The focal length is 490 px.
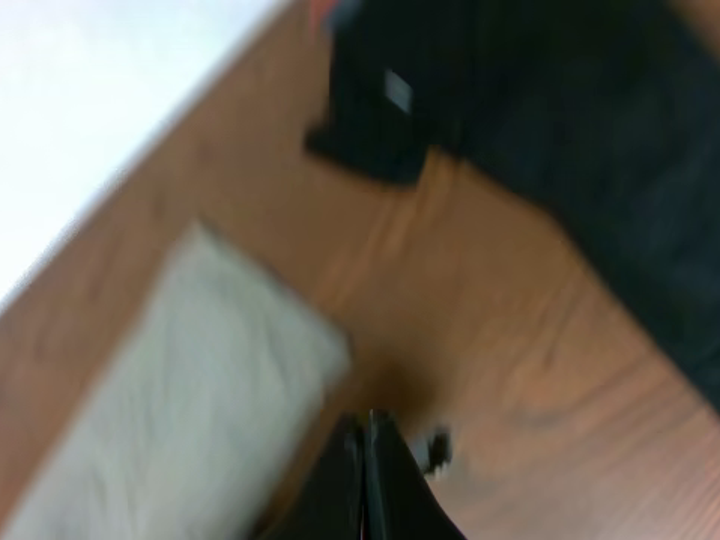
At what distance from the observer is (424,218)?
48.7 centimetres

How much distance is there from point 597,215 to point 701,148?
0.097 m

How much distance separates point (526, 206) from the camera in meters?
0.455

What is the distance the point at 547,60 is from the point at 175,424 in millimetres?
529

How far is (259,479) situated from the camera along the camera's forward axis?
1.594 feet

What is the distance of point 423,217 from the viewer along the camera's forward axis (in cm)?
48.8

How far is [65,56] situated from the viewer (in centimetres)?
49.9

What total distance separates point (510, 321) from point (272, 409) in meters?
0.251

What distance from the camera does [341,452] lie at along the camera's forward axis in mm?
77

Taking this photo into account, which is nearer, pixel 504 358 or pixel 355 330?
pixel 504 358

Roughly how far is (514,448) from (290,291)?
0.266 m

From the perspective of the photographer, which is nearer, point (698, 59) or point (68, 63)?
point (698, 59)

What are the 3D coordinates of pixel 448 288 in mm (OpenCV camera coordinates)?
(84, 17, 464)

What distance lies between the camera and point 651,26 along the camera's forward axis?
42.4 cm

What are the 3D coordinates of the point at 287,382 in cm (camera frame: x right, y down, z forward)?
(-7.3, 11.5, 49.8)

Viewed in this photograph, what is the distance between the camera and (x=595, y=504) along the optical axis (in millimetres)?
387

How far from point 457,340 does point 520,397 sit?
73mm

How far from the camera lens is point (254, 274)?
0.540 m

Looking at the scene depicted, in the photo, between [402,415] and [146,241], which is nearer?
[402,415]

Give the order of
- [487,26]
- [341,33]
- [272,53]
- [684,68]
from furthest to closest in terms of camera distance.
[272,53] → [341,33] → [487,26] → [684,68]

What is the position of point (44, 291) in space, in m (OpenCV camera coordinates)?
(-0.418, 0.028, 0.644)

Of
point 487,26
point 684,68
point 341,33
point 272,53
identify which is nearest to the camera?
point 684,68

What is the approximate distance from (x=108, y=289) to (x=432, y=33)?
48.1 cm
